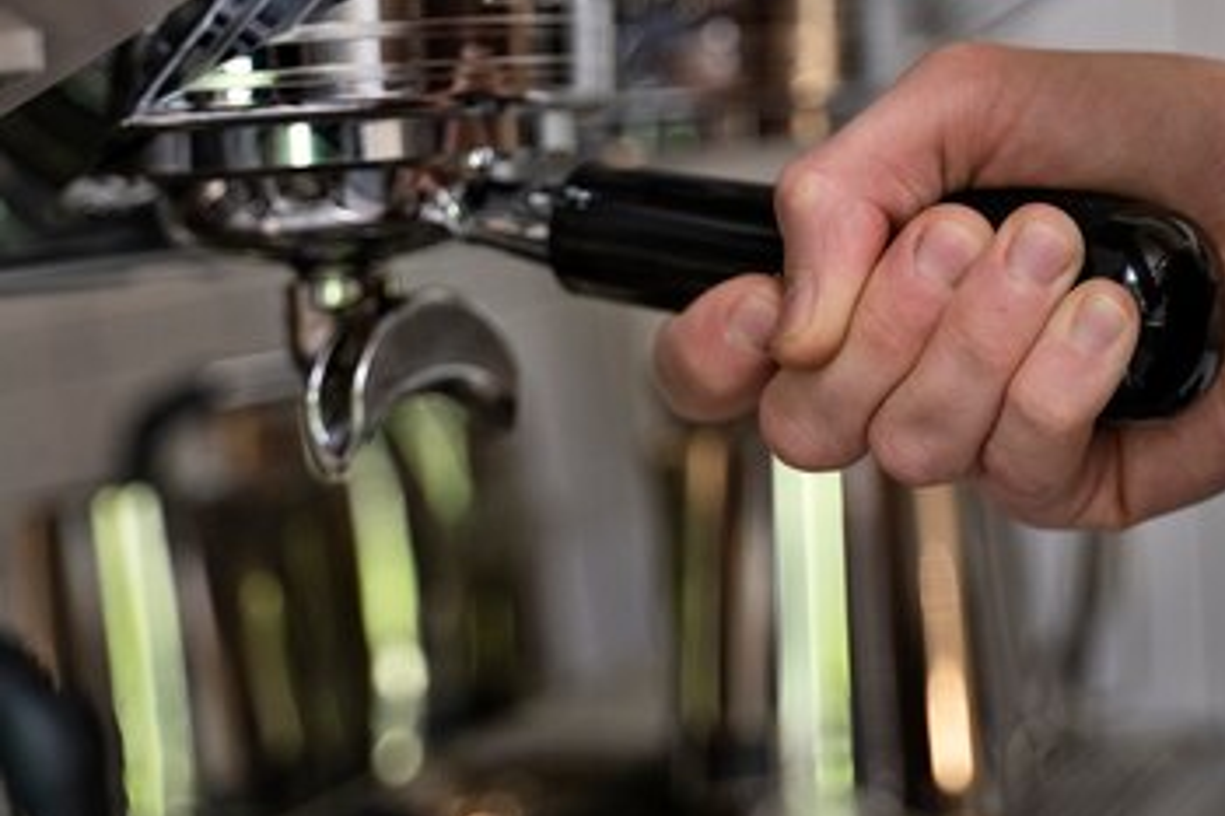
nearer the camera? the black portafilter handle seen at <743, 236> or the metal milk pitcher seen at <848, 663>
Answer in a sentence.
Between the black portafilter handle seen at <743, 236> and the metal milk pitcher seen at <848, 663>, the one closer to the camera is the black portafilter handle.
